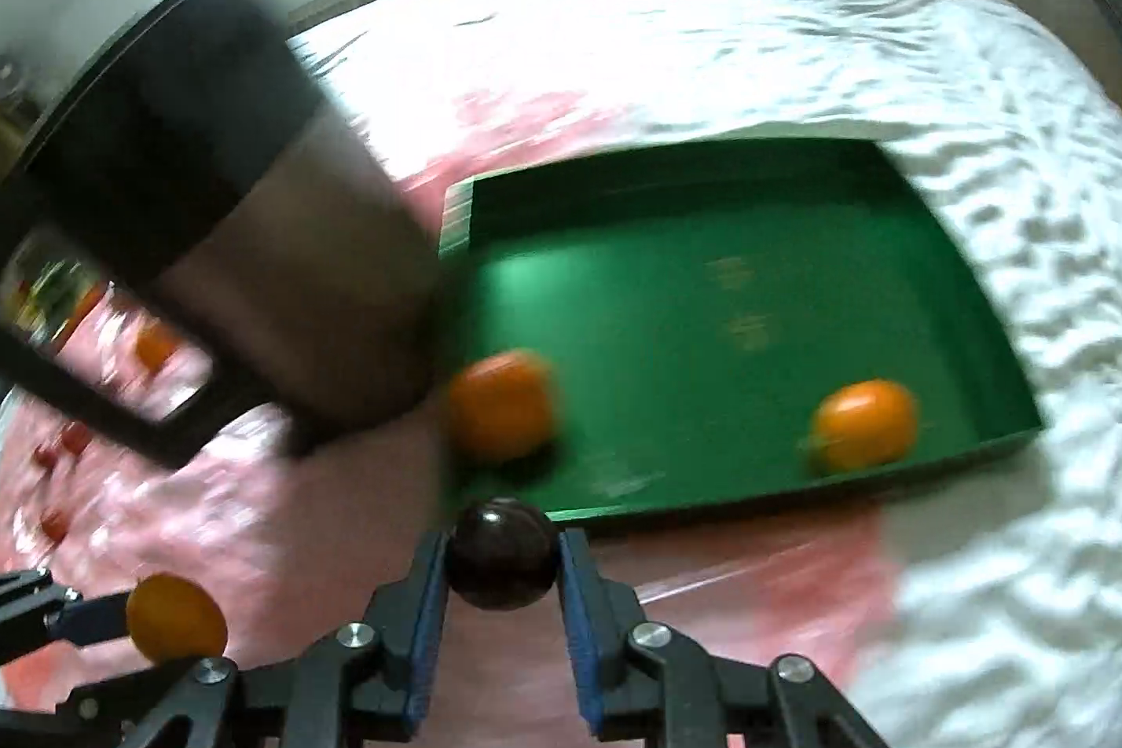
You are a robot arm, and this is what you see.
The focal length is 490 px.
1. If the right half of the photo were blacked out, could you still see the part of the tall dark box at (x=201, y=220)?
yes
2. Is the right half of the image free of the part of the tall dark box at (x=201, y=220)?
yes
